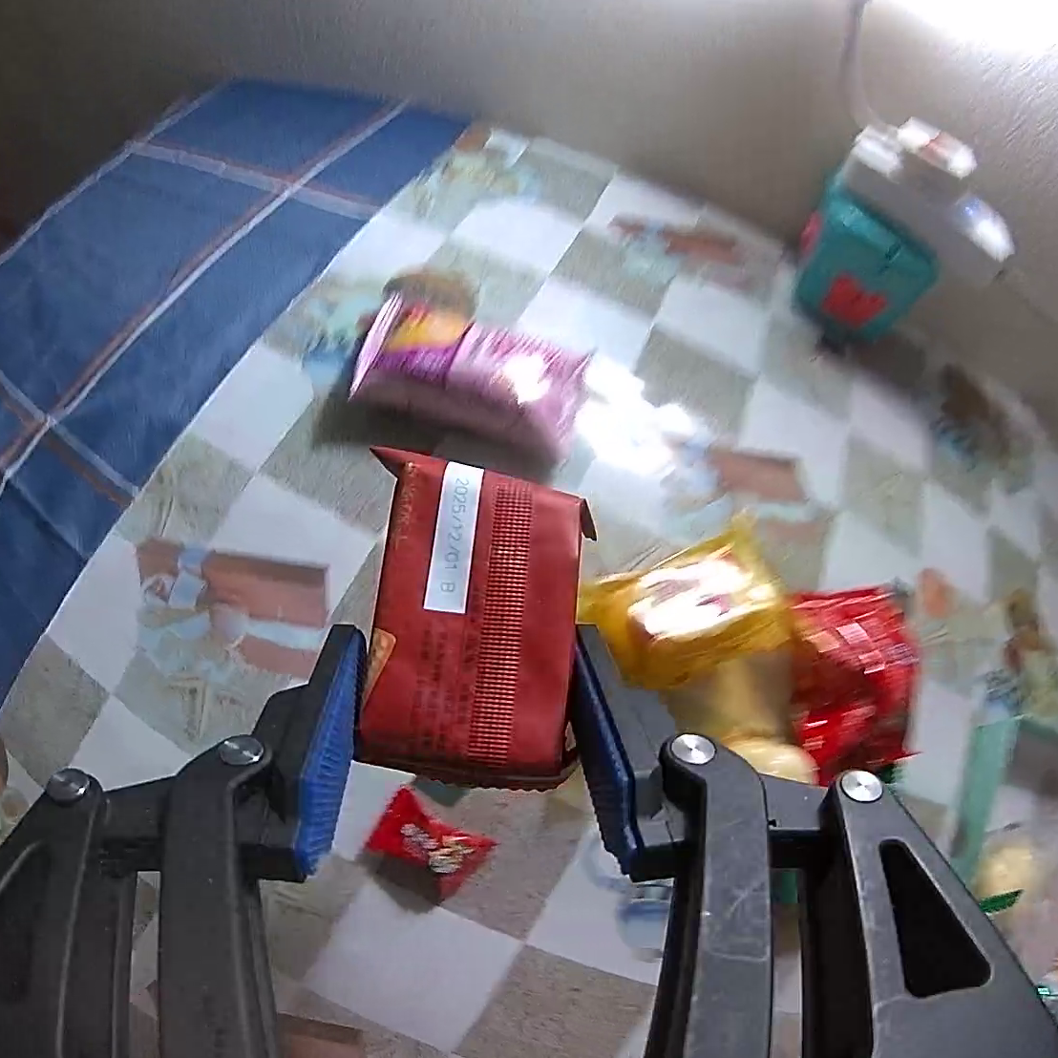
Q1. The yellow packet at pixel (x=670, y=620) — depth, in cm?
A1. around 19.3 centimetres

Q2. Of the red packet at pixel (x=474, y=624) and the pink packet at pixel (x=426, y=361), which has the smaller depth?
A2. the red packet

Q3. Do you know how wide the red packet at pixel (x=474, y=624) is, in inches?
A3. around 1.5 inches

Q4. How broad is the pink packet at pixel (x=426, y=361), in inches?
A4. around 1.8 inches

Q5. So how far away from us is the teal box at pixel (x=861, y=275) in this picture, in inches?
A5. around 10.8 inches

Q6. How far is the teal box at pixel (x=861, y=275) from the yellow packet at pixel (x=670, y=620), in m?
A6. around 0.254 metres

